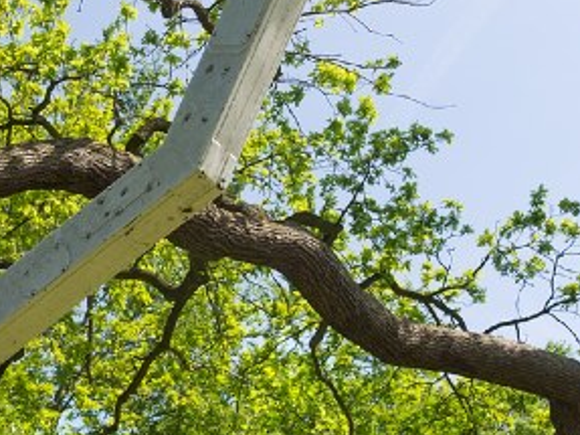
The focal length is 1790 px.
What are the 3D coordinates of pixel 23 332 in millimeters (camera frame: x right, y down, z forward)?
(-1023, 443, 6819)

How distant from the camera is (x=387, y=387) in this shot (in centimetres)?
1718

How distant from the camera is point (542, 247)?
14470 millimetres

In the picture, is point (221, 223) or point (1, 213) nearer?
point (221, 223)

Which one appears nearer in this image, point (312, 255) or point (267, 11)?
point (267, 11)

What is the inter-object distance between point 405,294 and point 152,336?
583 cm

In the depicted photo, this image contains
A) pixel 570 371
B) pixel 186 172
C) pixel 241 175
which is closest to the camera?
pixel 186 172

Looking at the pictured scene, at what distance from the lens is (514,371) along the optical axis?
32.3ft

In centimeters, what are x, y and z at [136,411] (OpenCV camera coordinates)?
(-183, 231, 2128)

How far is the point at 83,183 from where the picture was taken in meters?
10.2

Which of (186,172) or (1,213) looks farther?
(1,213)

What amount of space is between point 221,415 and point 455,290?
40.4 ft

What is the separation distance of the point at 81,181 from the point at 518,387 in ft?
8.80

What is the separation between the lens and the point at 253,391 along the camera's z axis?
1814 centimetres

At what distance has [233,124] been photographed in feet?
20.5

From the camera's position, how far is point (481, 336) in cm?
1005

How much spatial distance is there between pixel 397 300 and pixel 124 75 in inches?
116

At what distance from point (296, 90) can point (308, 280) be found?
4.44 meters

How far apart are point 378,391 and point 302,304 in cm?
322

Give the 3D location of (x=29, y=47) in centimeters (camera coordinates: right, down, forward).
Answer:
(-223, -146, 1523)

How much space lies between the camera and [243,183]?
1544cm

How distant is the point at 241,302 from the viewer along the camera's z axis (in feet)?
57.3

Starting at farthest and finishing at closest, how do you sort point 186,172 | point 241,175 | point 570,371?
point 241,175, point 570,371, point 186,172
